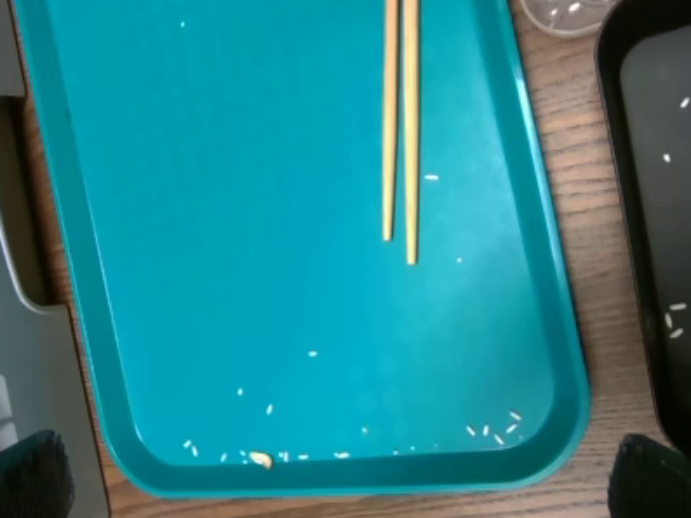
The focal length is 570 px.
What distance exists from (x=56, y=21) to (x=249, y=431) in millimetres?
302

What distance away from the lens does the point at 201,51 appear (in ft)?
1.09

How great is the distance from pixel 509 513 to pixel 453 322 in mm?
100

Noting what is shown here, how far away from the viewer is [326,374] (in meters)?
0.32

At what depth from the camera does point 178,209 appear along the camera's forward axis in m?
0.35

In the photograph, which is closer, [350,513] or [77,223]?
[350,513]

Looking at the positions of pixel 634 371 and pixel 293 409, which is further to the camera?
pixel 293 409

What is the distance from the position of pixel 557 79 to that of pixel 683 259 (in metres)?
0.10

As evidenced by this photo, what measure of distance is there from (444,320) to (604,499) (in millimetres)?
110

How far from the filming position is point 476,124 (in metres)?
0.27

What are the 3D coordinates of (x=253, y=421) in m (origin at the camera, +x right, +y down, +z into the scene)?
(-0.055, 0.097, 0.337)

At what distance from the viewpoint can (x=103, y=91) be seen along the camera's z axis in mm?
364

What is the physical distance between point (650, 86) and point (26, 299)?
15.02 inches

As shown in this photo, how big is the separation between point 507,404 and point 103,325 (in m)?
0.26

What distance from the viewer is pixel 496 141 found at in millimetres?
269

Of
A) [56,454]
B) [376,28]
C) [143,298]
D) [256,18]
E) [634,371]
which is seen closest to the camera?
[56,454]

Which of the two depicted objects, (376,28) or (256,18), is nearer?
(376,28)

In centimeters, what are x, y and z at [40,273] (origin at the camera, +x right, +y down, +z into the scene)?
(-21.9, 1.1, 40.1)

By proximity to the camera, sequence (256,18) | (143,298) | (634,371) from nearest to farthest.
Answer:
(634,371) → (256,18) → (143,298)

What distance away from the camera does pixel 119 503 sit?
395mm

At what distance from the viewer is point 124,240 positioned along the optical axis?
1.204 ft

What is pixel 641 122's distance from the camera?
0.803ft

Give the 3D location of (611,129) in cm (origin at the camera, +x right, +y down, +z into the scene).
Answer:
(11.4, -5.6, 24.3)
